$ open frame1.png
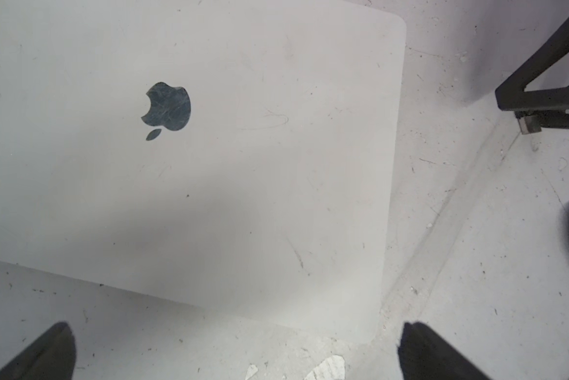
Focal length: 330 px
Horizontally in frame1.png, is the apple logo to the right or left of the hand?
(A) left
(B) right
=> A
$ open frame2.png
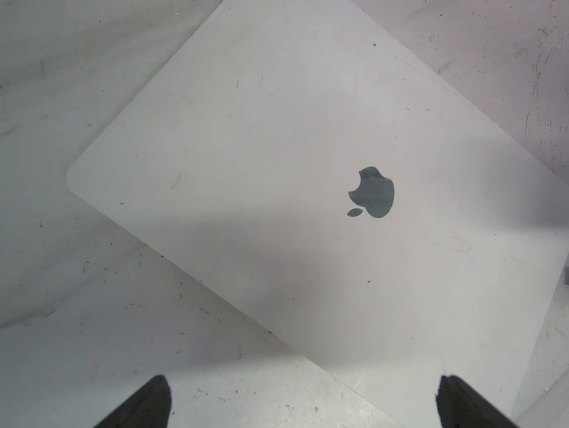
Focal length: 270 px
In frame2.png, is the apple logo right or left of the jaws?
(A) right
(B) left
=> A
